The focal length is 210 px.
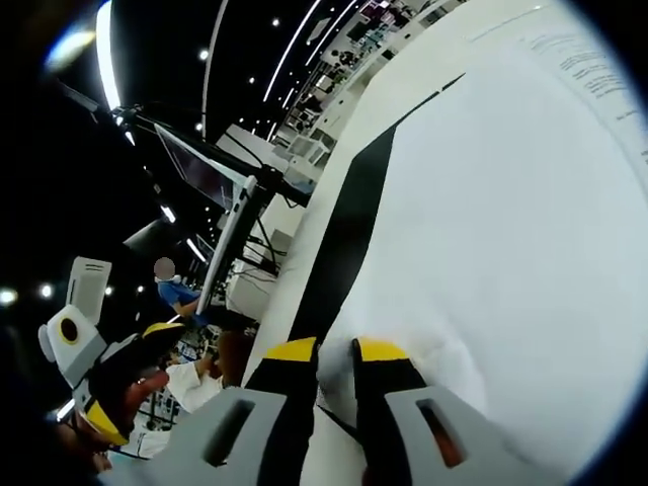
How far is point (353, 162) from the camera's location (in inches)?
12.56

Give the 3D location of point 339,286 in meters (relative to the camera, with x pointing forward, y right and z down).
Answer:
(0.184, 0.007, 0.033)

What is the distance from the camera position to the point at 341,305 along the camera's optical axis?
6.52 inches

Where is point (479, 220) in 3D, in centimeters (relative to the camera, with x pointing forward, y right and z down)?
(8.4, 7.0, -1.3)

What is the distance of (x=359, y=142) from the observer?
349 millimetres

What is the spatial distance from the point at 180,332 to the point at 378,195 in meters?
0.218

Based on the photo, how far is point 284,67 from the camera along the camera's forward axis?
3786mm

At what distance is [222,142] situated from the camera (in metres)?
3.870

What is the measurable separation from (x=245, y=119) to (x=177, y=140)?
5.291 meters

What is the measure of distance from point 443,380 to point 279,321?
0.252 meters

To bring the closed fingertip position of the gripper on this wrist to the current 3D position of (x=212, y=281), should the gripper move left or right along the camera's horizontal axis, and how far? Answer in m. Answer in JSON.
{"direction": "left", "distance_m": 0.208}

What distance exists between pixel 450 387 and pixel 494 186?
9.3 centimetres

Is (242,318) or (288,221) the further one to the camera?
(288,221)

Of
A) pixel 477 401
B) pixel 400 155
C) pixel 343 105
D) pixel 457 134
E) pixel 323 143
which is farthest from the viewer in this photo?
pixel 323 143

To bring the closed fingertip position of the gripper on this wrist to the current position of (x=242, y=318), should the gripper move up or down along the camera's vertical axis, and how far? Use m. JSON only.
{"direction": "down", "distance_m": 0.498}

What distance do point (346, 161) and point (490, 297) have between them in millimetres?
344

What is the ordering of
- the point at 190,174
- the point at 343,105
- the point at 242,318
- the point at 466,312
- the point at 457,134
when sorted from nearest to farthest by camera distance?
the point at 466,312 → the point at 457,134 → the point at 190,174 → the point at 242,318 → the point at 343,105

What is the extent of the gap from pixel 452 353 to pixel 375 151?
0.843ft

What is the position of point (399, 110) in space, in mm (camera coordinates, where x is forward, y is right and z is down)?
(254, 98, -199)

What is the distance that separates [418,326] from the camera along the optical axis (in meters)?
0.090

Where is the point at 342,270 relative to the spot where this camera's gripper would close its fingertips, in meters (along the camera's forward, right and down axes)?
(0.067, 0.006, -0.041)

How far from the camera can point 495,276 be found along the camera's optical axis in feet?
0.216

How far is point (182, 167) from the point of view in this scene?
422 millimetres

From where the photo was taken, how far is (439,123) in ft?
0.479

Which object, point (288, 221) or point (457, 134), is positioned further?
point (288, 221)

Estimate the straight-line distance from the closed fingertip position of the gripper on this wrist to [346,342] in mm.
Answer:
11

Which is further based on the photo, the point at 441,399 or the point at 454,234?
the point at 454,234
